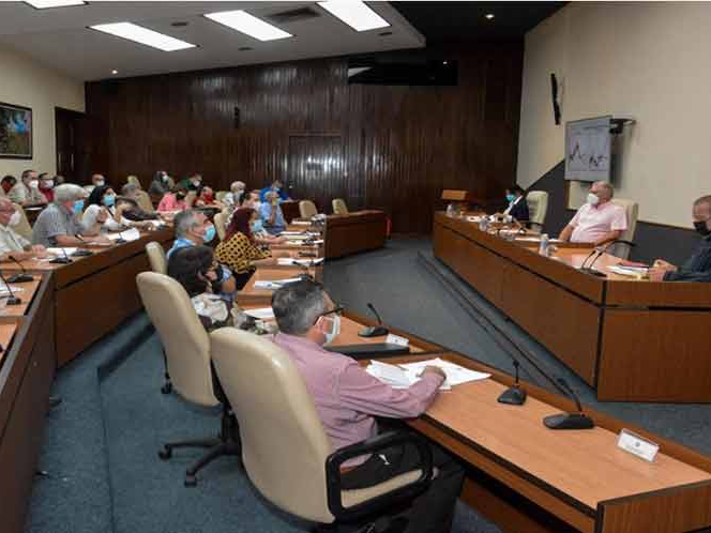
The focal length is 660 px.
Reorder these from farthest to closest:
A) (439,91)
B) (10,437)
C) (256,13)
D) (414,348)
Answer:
(439,91) > (256,13) > (414,348) > (10,437)

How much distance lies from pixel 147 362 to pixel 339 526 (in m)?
3.09

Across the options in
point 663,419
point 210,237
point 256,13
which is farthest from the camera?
point 256,13

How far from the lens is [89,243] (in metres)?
5.38

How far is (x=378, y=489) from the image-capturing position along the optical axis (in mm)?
1961

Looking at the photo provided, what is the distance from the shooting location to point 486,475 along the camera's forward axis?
2685 mm

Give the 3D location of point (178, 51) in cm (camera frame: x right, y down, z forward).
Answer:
(-322, -390, 1198)

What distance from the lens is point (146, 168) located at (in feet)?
48.3

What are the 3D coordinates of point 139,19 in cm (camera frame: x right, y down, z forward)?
(-277, -316, 846)

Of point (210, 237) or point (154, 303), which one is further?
point (210, 237)

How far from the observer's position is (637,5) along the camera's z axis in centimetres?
814

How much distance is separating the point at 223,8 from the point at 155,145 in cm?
708

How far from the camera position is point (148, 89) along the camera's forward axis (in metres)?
14.4

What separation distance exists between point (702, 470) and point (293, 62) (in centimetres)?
1329

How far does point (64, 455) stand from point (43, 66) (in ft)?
37.1

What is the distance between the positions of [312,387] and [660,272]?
9.00ft

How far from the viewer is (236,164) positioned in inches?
567

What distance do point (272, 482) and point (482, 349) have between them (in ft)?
11.3

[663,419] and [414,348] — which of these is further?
[663,419]

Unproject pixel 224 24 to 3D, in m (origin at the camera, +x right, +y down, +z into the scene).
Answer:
(-2.00, -3.70, 10.04)

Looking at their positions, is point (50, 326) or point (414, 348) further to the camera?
point (50, 326)

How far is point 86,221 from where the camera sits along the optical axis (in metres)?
6.43

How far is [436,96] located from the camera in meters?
13.6
